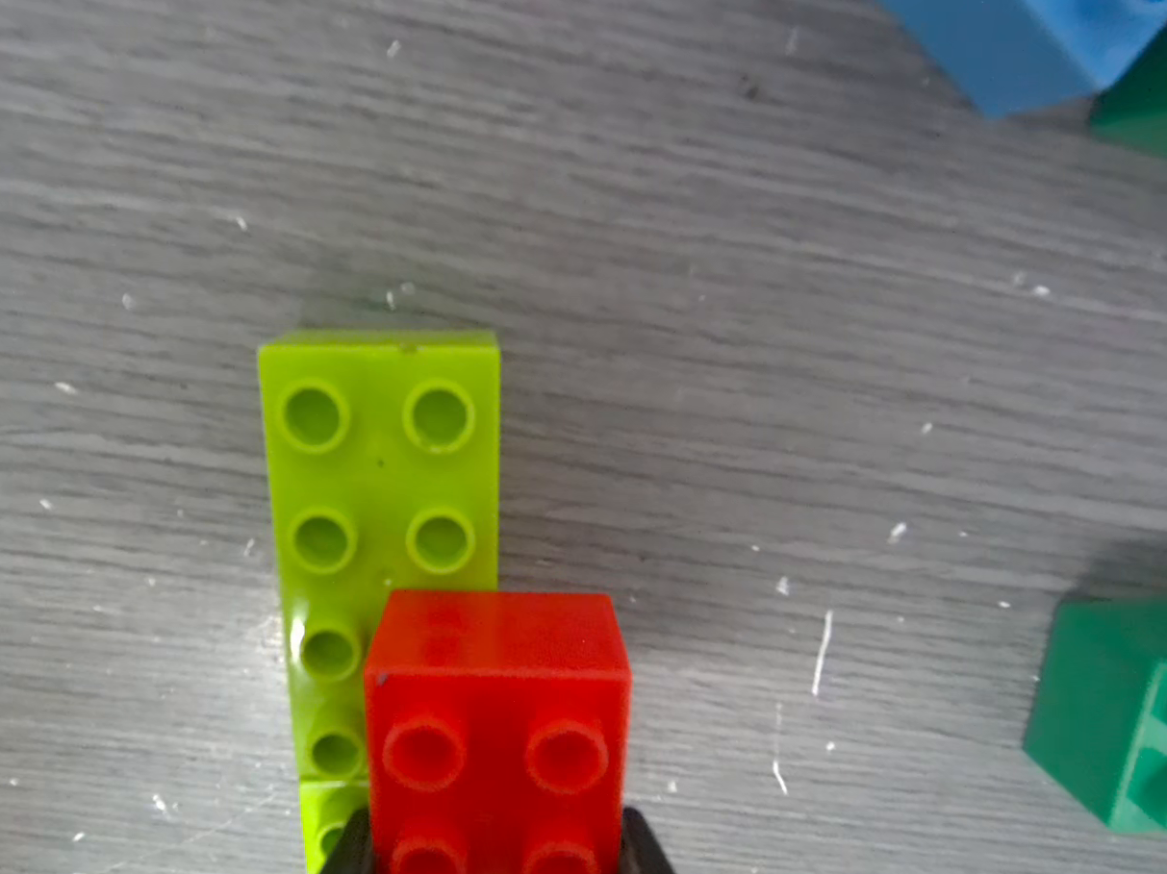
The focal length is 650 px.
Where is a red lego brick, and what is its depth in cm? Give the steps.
Position in the image: (500, 675)
Edges: (371, 816), (620, 816)
Size in the image = 620 - 371 = 249 px
Actual size ≈ 3.0 cm
Depth = focal length · actual size / size in the image = 650 · 3.0 / 249 = 7.8 cm
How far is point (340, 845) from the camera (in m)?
0.08
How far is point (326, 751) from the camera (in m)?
0.10
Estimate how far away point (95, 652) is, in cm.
11.7
